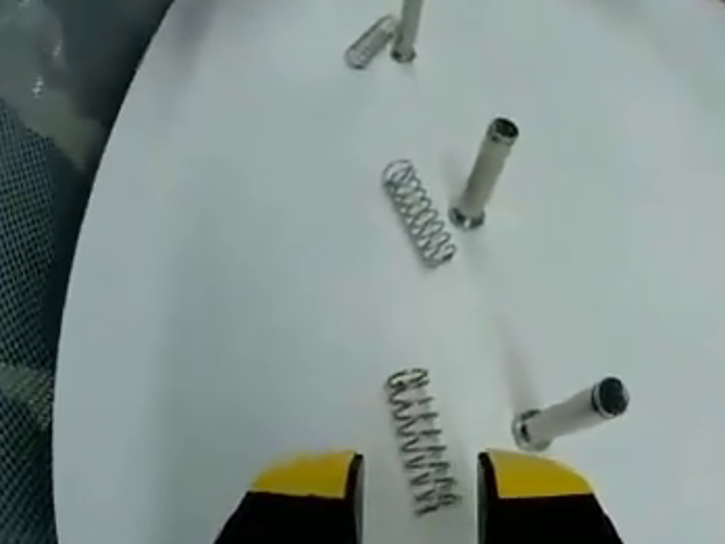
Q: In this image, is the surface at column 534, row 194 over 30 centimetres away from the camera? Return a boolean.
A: false
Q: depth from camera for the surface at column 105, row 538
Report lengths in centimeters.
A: 12.0
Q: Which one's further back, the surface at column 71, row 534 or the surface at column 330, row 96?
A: surface at column 330, row 96
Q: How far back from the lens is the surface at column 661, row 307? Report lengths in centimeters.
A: 18.3
